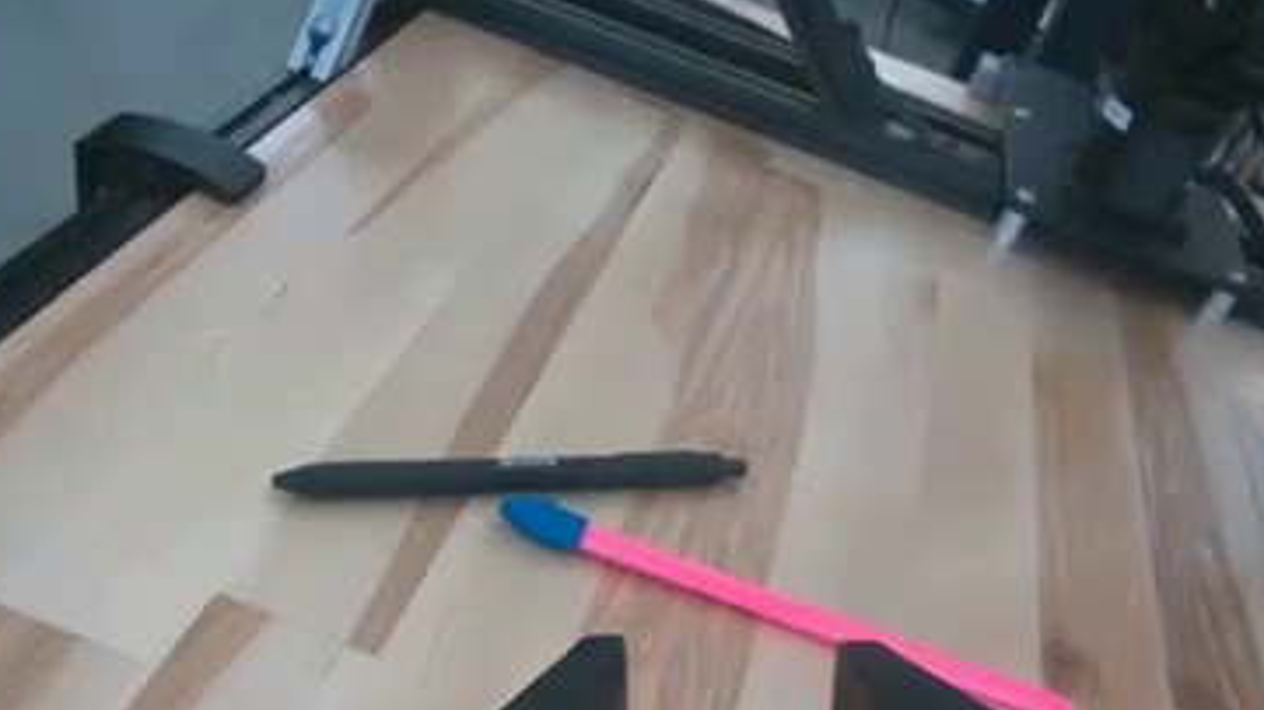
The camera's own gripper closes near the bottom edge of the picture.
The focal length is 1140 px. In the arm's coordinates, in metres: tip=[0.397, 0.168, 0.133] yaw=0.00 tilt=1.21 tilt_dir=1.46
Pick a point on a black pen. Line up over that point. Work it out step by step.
Black pen: pixel (449, 477)
Going straight down, the gripper lands: below the image
Offset right in the image: about -0.021 m
Offset up in the image: about 0.175 m
Image right, in the arm's axes = (cos(yaw), sin(yaw)) = (cos(0.00), sin(0.00)) = (1.000, 0.000)
Image up, in the arm's axes = (-sin(yaw), cos(yaw)) = (0.000, 1.000)
Move = offset right * image right + offset up * image up = -0.021 * (1.000, 0.000) + 0.175 * (0.000, 1.000) = (-0.021, 0.175) m
New position = tip + move = (0.397, 0.168) + (-0.021, 0.175) = (0.376, 0.343) m
Length of the move = sqrt((-0.021)^2 + 0.175^2) = 0.176 m
Already lined up (within 0.02 m)? 0.176 >= 0.02, so no
